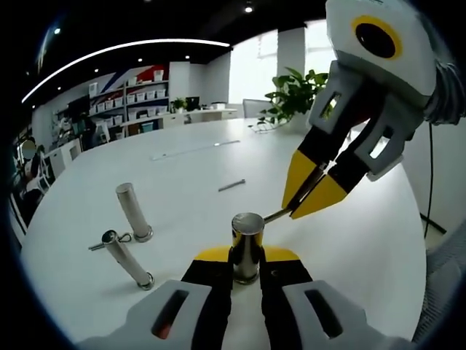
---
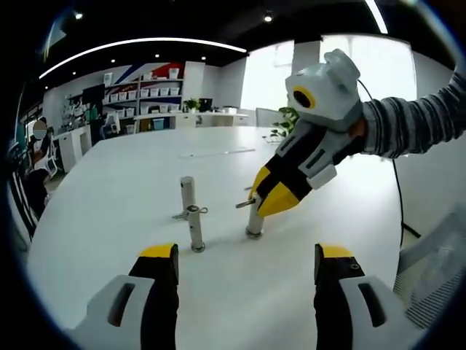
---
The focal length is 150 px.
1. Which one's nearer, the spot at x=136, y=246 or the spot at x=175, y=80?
the spot at x=136, y=246
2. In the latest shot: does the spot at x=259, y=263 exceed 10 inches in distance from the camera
no
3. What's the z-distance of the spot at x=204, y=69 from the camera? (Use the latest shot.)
177.2 inches
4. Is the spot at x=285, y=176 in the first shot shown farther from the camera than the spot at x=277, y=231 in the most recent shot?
yes
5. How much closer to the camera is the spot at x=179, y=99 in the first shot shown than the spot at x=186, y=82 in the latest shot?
61.9 inches
